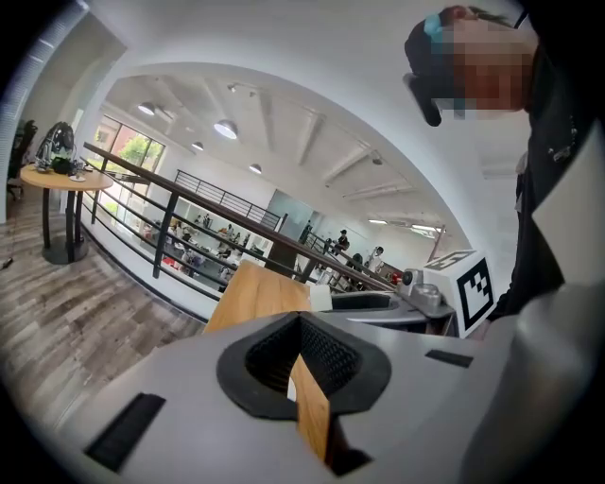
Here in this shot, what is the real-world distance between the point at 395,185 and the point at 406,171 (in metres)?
3.087

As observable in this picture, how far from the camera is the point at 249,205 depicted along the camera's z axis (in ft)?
21.050

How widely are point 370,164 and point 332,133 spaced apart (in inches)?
52.62

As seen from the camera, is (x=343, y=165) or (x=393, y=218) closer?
(x=343, y=165)

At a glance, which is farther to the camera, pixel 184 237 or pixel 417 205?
pixel 184 237

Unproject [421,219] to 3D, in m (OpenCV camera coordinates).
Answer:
(4.007, -0.717, 3.864)

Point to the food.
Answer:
(321, 296)

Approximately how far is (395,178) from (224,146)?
6895 mm

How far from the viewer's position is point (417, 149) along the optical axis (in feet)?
3.307

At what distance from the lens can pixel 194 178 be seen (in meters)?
5.608

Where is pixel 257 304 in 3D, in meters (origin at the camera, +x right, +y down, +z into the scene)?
(-0.178, 0.267, 0.555)

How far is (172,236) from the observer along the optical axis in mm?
973

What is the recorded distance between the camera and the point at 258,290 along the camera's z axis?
656 mm

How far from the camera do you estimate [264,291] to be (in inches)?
26.40

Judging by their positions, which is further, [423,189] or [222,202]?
[222,202]

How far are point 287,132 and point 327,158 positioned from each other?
1604mm

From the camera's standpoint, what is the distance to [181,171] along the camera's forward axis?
5.364 m

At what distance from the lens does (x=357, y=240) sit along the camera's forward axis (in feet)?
22.087
